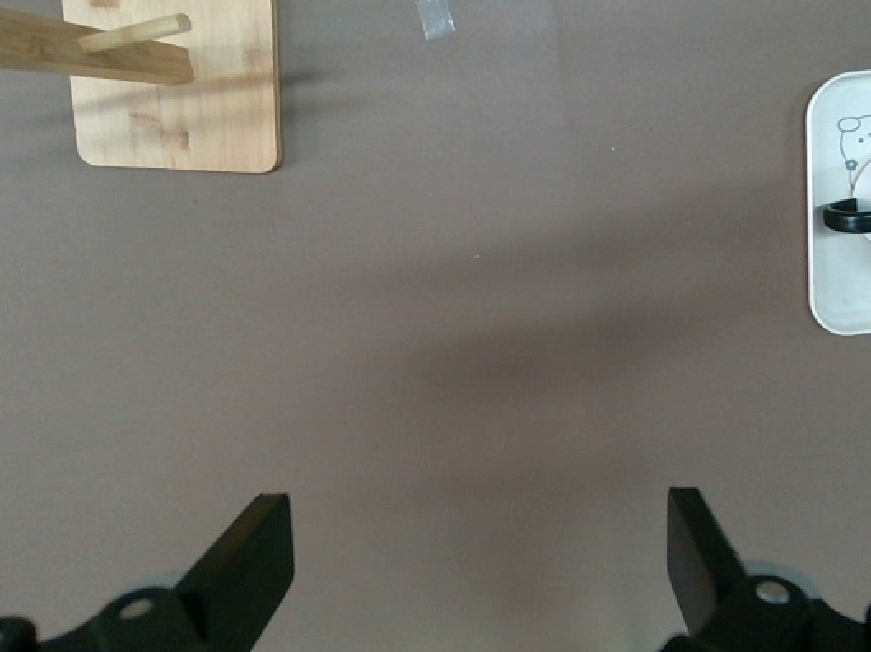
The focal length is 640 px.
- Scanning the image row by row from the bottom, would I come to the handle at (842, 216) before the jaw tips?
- no
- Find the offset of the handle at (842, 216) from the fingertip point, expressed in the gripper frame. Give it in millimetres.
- right by 246 mm, up by 70 mm and forward by 315 mm
